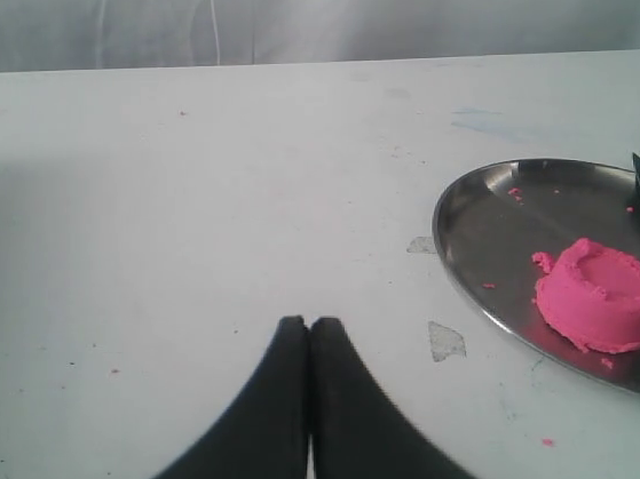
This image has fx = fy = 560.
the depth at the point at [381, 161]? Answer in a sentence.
Measured from the camera, the point at [381, 161] is 52.5cm away.
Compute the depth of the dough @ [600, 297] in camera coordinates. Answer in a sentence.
Looking through the camera, the dough @ [600, 297] is about 33.7cm away.
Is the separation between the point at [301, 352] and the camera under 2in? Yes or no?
No.
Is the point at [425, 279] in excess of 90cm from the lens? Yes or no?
No.
